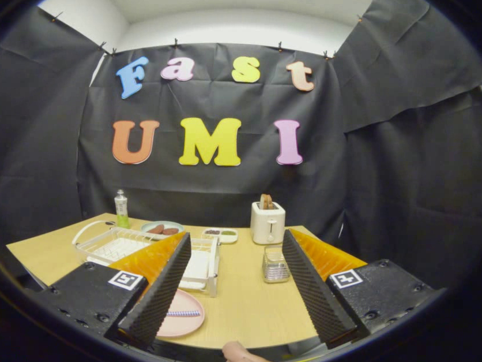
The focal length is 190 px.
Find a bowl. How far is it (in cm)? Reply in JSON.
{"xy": [162, 228], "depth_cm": 75.9}
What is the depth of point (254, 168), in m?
1.057
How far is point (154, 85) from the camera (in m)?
1.043
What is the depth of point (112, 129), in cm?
99.6
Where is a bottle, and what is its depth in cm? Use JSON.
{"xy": [121, 209], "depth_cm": 70.5}
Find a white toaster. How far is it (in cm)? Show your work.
Location: (267, 223)
Edges: (250, 222), (284, 223)
Size in pixels = sqrt((284 - 250)^2 + (223 - 222)^2) = 34 px
Physical size ≈ 13.3 cm
Depth = focal length * physical size / size in pixels = 190 * 13.3 / 34 = 74.3 cm
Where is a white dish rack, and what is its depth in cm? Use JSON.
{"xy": [123, 246], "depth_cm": 49.4}
